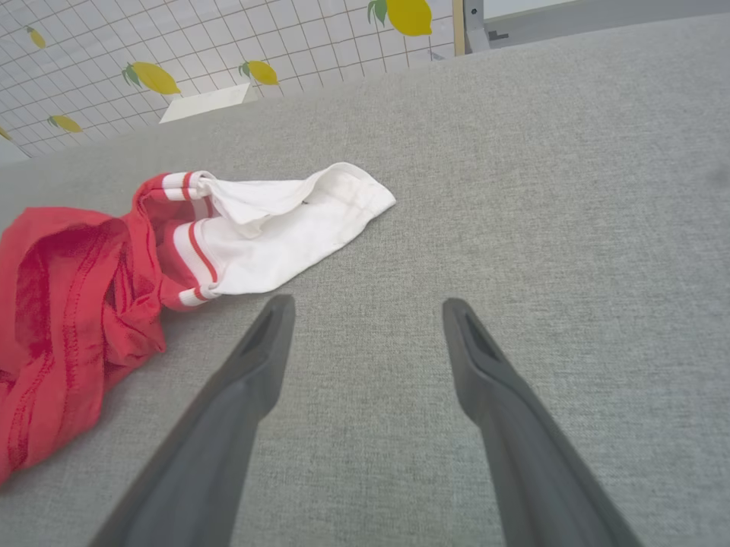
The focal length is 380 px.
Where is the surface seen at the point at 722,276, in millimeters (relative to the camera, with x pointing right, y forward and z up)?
(162, 168, -1)

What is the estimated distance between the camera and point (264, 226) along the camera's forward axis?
22.5 centimetres

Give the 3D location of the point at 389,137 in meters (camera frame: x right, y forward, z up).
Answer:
(0.019, 0.272, 0.099)

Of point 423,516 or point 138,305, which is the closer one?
point 423,516

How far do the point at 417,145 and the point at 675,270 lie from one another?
16.2cm

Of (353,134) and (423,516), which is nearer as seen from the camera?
(423,516)

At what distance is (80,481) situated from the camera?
19.1 cm

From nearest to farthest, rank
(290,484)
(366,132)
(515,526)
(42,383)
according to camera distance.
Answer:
(515,526) → (290,484) → (42,383) → (366,132)

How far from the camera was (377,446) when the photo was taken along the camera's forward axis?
166 millimetres

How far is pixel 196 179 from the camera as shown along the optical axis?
0.707 feet

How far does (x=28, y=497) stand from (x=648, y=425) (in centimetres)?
30.5

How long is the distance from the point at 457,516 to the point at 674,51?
0.332 m

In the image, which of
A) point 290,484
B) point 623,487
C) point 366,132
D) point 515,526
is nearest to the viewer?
point 515,526

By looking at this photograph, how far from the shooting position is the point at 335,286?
0.692ft

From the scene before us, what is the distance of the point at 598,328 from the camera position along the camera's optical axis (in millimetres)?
168

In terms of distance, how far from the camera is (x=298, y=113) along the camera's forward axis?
32.9 cm

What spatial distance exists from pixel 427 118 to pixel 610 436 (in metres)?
0.224

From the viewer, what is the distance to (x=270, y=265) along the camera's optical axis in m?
0.220

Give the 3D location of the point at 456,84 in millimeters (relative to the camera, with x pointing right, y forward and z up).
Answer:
(73, 296, 149)

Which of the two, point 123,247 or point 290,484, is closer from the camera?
point 290,484

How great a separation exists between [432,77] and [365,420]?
0.279 metres

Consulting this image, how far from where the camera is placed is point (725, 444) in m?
0.138

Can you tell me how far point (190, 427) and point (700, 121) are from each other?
0.978ft
